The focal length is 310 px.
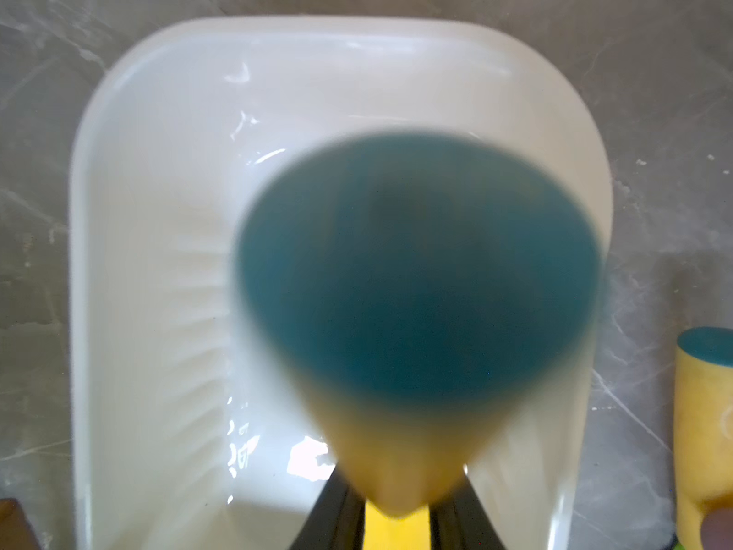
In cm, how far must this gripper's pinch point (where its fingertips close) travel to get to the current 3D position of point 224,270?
11.5

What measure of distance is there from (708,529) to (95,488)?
23.5cm

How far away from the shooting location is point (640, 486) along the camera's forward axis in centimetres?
14.3

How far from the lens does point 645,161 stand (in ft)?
0.43

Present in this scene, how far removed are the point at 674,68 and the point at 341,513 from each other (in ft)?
0.67

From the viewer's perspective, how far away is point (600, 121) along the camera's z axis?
0.14 metres

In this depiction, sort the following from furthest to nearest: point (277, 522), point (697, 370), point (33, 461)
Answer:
point (33, 461) > point (277, 522) > point (697, 370)

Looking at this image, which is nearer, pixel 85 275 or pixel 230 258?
pixel 85 275

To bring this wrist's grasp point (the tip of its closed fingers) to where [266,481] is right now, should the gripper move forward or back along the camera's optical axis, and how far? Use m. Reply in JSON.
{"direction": "forward", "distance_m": 0.080}

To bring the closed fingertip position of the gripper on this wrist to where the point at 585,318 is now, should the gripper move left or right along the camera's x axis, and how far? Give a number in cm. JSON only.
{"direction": "right", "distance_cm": 10.0}

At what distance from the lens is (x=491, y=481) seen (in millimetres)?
157

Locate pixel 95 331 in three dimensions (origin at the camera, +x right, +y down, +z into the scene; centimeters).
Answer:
(-9.6, 1.9, 11.8)

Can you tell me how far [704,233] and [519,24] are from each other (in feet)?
0.40

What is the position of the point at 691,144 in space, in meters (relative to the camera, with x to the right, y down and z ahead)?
(0.147, -0.055, 0.129)

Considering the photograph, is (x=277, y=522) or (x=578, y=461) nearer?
(x=578, y=461)

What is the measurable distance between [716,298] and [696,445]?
0.07 metres

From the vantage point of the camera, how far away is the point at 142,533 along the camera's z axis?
14.0 cm

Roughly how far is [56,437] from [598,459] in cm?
30.8

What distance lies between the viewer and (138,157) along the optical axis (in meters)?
0.12

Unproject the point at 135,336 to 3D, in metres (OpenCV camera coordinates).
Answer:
(-0.093, 0.023, 0.132)

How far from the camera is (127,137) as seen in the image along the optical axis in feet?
0.37

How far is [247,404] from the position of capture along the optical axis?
171 millimetres

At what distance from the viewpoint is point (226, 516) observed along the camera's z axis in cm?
17.4

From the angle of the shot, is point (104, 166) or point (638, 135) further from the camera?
point (638, 135)

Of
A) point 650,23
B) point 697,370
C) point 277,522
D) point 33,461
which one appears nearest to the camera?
point 697,370

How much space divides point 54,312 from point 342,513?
220mm

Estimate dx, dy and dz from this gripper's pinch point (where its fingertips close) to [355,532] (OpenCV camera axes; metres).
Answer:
(-0.009, -0.001, -0.030)
